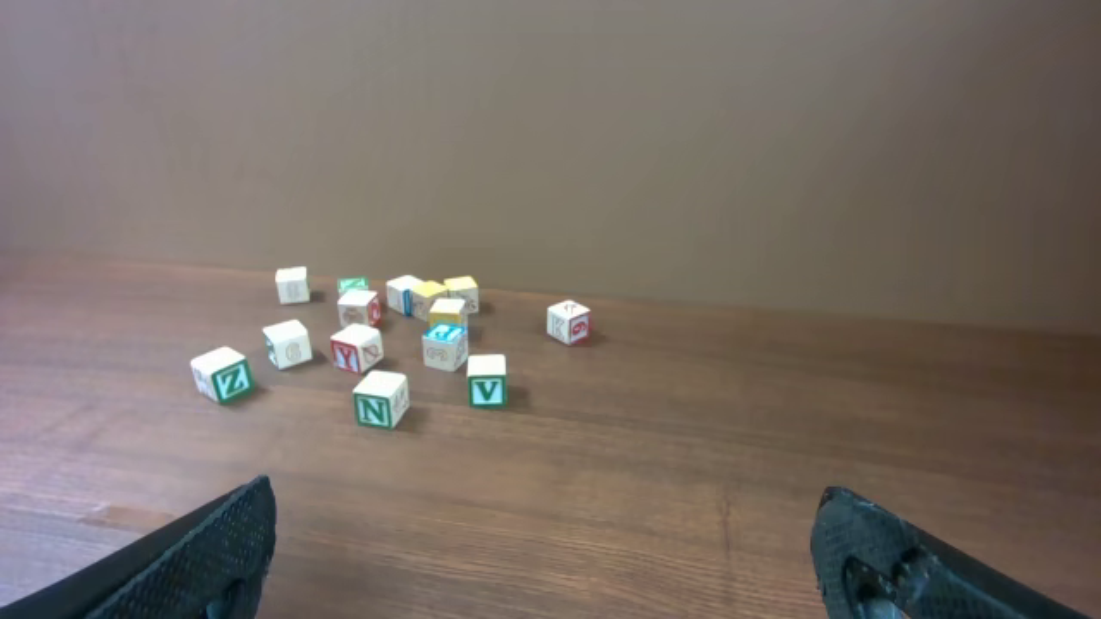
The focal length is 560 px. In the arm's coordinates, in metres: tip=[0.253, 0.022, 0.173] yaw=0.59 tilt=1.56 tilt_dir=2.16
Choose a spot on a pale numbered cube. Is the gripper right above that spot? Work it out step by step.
Pale numbered cube: pixel (284, 336)
Where the gripper would land: below the picture
Gap right in the picture ≈ -0.222 m
Gap up in the picture ≈ 0.353 m
Picture right, in the arm's axes = (cos(yaw), sin(yaw)) = (cos(0.59), sin(0.59)) = (0.831, 0.556)
Picture up, in the arm's axes = (-sin(yaw), cos(yaw)) = (-0.556, 0.831)
Move = gap right * picture right + gap up * picture up = -0.222 * (0.831, 0.556) + 0.353 * (-0.556, 0.831) = (-0.381, 0.170) m
Goal = tip + move = (0.253, 0.022) + (-0.381, 0.170) = (-0.128, 0.192) m
Length of the move = sqrt((-0.381)^2 + 0.170^2) = 0.417 m
Lined up (within 0.02 m)? 0.417 >= 0.02, so no
